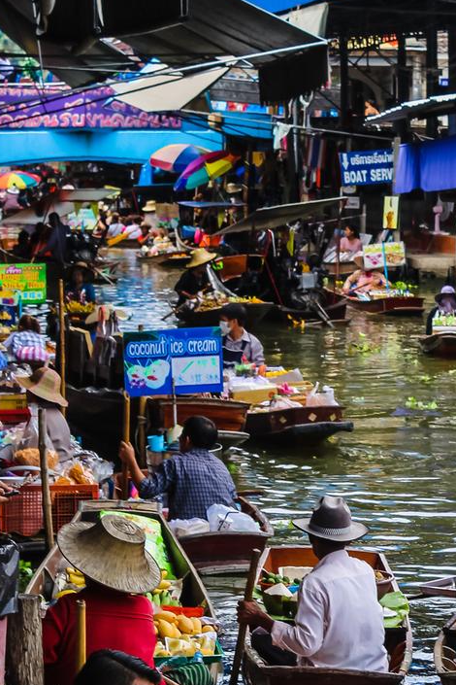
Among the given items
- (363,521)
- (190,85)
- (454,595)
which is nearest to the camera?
(454,595)

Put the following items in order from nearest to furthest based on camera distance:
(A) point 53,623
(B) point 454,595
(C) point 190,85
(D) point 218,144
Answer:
(A) point 53,623
(B) point 454,595
(C) point 190,85
(D) point 218,144

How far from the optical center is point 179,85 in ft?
88.9

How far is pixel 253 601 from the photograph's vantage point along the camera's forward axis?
7.16m

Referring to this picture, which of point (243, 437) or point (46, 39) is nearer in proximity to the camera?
point (46, 39)

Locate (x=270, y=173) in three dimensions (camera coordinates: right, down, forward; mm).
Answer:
(1261, -5026, 40239)

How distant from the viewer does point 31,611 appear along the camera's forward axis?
18.7ft

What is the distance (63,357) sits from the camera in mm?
12237

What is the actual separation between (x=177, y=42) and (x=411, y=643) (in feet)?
17.0

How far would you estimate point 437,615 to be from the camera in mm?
9196

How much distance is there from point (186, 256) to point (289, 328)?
39.9 feet

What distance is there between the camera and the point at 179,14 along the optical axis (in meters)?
6.29

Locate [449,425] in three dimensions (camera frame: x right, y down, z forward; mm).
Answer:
(2690, 1000, 16225)

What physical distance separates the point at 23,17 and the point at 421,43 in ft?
121

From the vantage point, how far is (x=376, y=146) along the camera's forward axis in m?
34.9

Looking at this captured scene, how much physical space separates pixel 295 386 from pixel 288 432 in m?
1.25

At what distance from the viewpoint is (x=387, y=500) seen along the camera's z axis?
12.6 metres

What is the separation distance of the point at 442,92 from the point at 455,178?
1598 cm

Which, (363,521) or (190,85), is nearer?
(363,521)

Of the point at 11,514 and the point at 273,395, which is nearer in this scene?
the point at 11,514

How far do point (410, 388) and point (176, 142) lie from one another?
2438 centimetres

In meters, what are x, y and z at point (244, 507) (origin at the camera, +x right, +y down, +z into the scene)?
(0.12, 1.29, 10.46)

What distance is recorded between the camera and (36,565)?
961 centimetres
